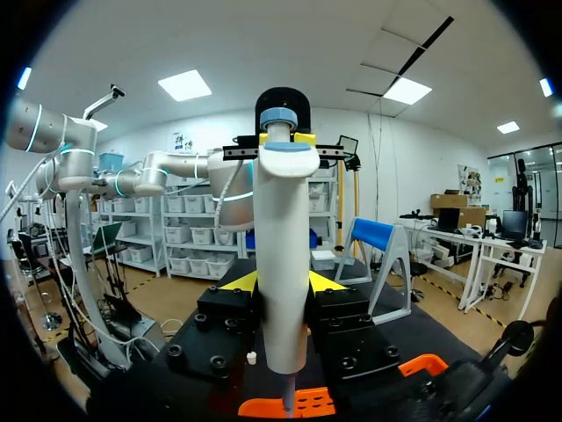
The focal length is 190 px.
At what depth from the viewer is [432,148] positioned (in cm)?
270.9

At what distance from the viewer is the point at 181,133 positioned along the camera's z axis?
8.899 ft

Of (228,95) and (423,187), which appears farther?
(423,187)

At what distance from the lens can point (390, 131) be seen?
8.903ft

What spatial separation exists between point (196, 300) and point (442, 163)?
4760 millimetres

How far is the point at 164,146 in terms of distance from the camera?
8.892 feet

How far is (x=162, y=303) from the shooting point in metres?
1.52

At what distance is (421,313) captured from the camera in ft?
1.18

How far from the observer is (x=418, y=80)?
1493 mm

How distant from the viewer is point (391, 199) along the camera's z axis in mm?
2712

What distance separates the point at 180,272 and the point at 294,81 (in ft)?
9.86

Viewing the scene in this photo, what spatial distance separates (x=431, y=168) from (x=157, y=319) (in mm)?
4710

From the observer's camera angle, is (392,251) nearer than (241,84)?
Yes

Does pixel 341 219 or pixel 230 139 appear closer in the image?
pixel 341 219

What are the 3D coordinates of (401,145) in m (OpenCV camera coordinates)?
(2.088, -1.079, 2.713)

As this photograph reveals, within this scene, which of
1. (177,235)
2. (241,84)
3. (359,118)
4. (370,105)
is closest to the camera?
(241,84)

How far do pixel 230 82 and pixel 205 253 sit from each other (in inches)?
94.18

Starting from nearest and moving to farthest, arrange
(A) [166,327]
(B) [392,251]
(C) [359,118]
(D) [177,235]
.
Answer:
(B) [392,251] → (A) [166,327] → (D) [177,235] → (C) [359,118]

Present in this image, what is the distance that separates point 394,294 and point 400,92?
267.3 cm

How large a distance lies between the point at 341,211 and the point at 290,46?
1.90 metres

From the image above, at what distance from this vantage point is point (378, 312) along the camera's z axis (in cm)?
43.1

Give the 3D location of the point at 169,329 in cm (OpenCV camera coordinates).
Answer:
(-102.5, 108.9, 112.3)

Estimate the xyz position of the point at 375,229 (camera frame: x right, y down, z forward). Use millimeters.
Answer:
(261, 66, 487)
